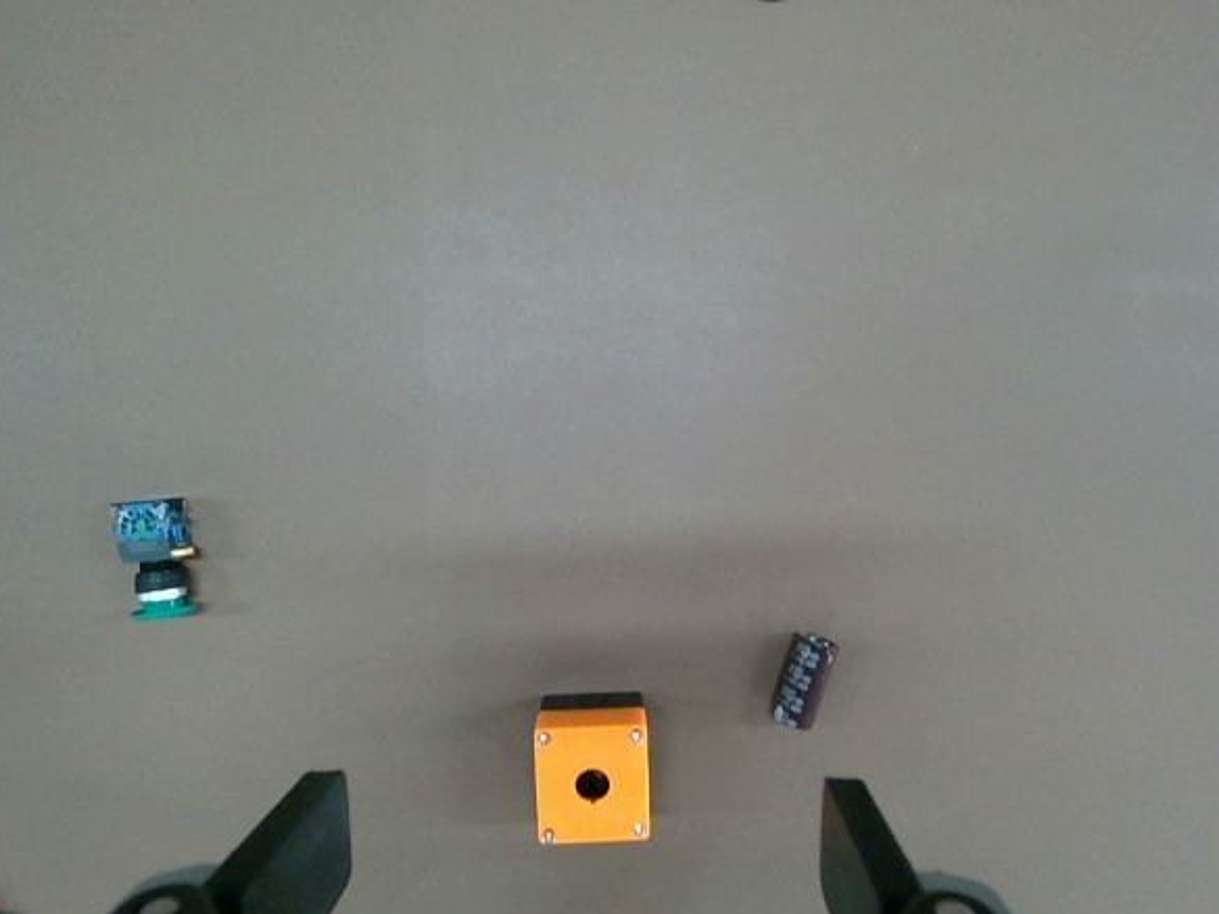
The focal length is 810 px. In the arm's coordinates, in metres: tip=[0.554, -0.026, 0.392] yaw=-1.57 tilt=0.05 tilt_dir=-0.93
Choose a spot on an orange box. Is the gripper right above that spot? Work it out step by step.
Orange box: at (591, 775)
Where the gripper would land: (603, 540)
Offset right in the image ≈ -0.010 m
Offset up in the image ≈ -0.151 m
Image right, in the arm's axes = (cos(yaw), sin(yaw)) = (cos(-1.57), sin(-1.57)) = (0.001, -1.000)
Image up, in the arm's axes = (-sin(yaw), cos(yaw)) = (1.000, 0.001)
Move = offset right · image right + offset up · image up = -0.010 · (0.001, -1.000) + (-0.151) · (1.000, 0.001) = (-0.151, 0.010) m
New position = tip + move = (0.554, -0.026) + (-0.151, 0.010) = (0.403, -0.016) m
Distance to move = √((-0.151)² + 0.010²) = 0.151 m
Lined up (within 0.02 m)? 0.151 ≥ 0.02, so no
